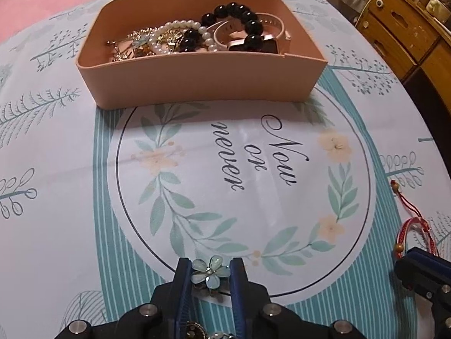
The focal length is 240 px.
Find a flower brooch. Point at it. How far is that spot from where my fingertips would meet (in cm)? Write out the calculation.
Where the fingertips would meet: pixel (211, 263), depth ≈ 13.1 cm
Flower brooch: pixel (210, 273), depth ≈ 12.7 cm
Ahead = object depth - fingertip depth = 12.7 - 13.1 = -0.4 cm
Right of the fingertips ≈ -0.1 cm
Down from the fingertips ≈ 0.5 cm
Distance = √(ahead² + right² + down²) = √((-0.4)² + (-0.1)² + 0.5²) = 0.6 cm
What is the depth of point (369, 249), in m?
0.144
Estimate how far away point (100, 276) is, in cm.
12.7
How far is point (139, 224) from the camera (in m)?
0.139
